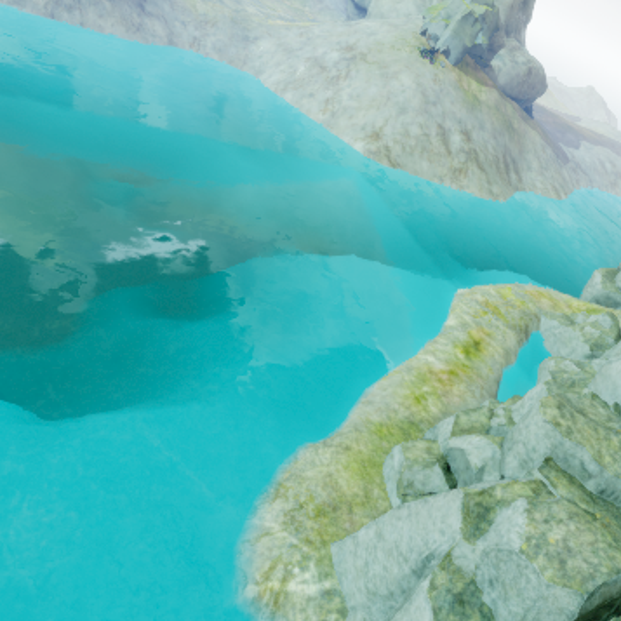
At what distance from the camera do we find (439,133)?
124 ft

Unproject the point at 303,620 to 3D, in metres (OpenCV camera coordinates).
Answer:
(-0.07, 6.11, 12.27)

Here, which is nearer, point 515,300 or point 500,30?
point 515,300

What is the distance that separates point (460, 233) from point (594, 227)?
19.5 meters

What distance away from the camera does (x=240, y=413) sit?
16.4 m

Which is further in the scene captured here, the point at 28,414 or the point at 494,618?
the point at 28,414

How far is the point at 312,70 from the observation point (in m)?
38.5

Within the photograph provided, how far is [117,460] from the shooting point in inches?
542

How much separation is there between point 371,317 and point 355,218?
40.8ft

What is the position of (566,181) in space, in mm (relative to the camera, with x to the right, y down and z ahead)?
(24695, -12424, 50737)

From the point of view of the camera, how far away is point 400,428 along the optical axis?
16.9 meters

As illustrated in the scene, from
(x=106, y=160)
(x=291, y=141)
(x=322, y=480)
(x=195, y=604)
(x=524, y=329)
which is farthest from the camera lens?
(x=291, y=141)

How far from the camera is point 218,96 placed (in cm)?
3802

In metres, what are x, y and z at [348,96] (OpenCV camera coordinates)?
(2.72, -15.12, 37.38)

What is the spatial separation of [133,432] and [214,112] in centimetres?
2783

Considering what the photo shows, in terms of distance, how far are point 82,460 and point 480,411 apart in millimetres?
10232

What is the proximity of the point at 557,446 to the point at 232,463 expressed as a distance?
7.77 metres

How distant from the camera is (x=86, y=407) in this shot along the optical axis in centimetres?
1780

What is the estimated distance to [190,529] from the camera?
13.2 metres

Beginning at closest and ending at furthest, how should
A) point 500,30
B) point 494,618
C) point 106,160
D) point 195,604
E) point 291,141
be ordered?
1. point 494,618
2. point 195,604
3. point 106,160
4. point 291,141
5. point 500,30

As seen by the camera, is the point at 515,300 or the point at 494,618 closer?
the point at 494,618

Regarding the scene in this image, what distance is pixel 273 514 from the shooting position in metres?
13.7

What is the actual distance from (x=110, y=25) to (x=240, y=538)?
33.3m
